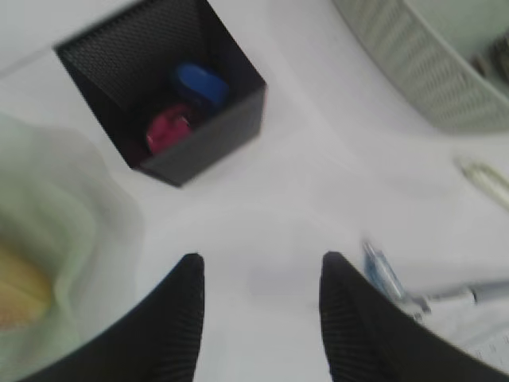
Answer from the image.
The gap from the gripper tips to the bread is around 0.177 m.
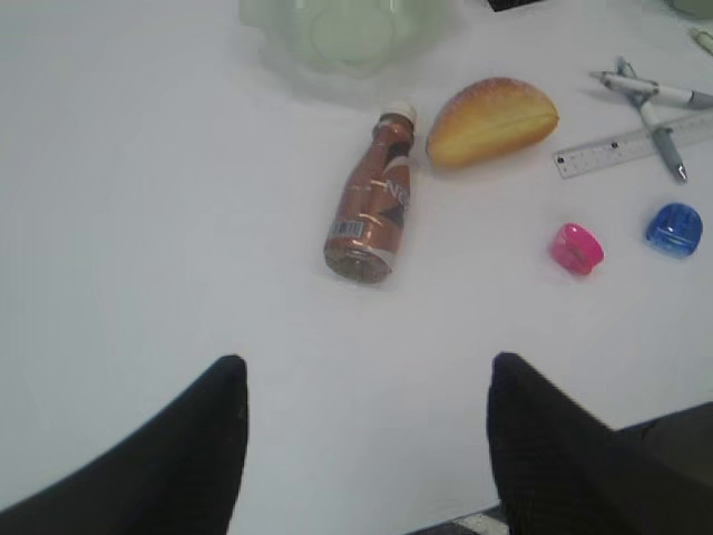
The gap from the gripper tips to the blue pencil sharpener at x=674, y=233 is around 0.419 m.
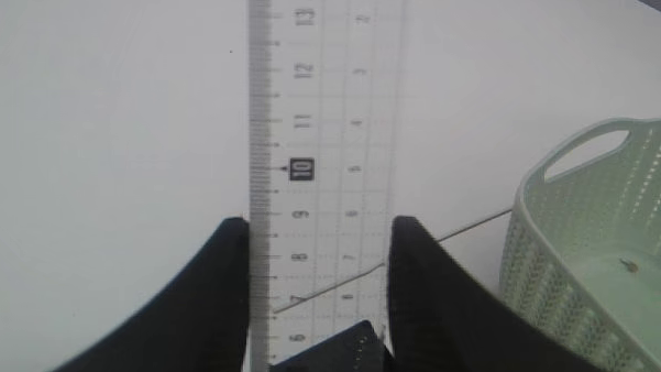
The gap from the gripper tips to the green basket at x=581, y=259 is around 0.273 m.
